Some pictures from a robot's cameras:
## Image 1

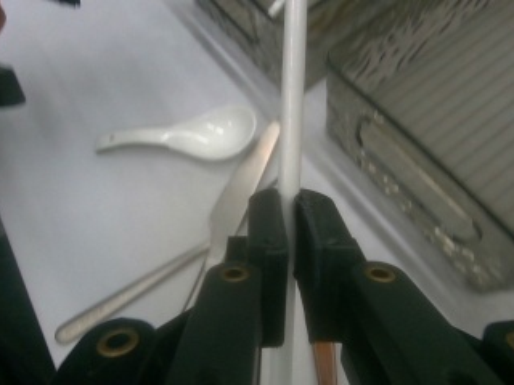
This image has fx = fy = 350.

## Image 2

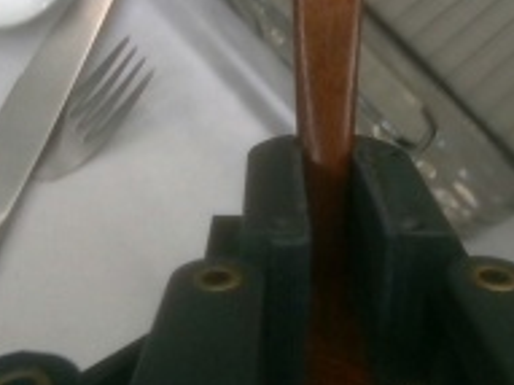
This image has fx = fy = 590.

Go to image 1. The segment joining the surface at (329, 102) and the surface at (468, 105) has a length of 109 mm.
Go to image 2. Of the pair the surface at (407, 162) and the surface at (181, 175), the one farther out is the surface at (181, 175).
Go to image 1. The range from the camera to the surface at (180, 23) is 310 mm.
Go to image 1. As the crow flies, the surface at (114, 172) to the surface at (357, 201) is 182 mm.
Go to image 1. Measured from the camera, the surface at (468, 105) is 243 mm away.
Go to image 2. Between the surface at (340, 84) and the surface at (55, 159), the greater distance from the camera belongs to the surface at (55, 159).
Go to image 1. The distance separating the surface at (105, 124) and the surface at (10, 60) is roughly 133 mm.
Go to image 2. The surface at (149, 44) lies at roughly 230 mm from the camera.
